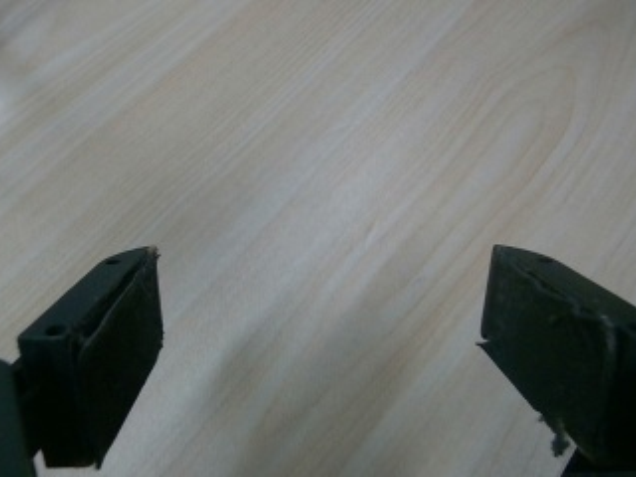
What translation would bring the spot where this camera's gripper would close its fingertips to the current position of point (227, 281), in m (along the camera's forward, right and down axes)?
(0.024, -0.031, 0.007)

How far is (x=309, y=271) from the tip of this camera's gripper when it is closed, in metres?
0.025

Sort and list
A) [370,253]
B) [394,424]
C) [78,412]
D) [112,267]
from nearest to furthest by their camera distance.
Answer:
[78,412] → [112,267] → [394,424] → [370,253]

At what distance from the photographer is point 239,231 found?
0.144m

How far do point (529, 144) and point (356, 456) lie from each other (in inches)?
4.71

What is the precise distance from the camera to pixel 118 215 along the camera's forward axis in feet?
0.484

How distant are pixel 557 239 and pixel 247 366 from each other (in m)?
0.104

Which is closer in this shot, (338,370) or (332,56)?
(338,370)

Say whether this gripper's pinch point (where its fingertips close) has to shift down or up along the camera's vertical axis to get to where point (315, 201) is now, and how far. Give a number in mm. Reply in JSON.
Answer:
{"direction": "up", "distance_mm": 19}

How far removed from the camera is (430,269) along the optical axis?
0.137 metres

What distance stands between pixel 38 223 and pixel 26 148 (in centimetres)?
3.7

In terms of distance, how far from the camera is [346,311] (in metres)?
0.132

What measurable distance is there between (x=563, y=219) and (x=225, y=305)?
0.367 feet

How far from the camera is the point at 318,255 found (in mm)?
140

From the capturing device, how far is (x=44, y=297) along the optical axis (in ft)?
0.442

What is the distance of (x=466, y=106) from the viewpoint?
0.543 feet

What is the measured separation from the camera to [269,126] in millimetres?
163

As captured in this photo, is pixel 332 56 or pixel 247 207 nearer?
pixel 247 207

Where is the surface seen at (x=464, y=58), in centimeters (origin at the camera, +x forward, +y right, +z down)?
(17.6, 5.8, -7.2)

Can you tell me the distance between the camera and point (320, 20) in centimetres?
18.8

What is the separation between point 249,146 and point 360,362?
8.7 centimetres

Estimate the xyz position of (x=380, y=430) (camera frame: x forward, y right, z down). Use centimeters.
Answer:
(11.7, 1.7, 5.2)

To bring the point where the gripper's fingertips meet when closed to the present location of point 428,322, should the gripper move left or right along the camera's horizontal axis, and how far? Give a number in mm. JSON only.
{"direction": "right", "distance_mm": 30}

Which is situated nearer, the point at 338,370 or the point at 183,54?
the point at 338,370

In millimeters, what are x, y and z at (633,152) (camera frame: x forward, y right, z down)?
(155, 108, -30)

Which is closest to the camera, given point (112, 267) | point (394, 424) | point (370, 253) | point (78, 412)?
point (78, 412)

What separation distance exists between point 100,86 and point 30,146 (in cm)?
3.8
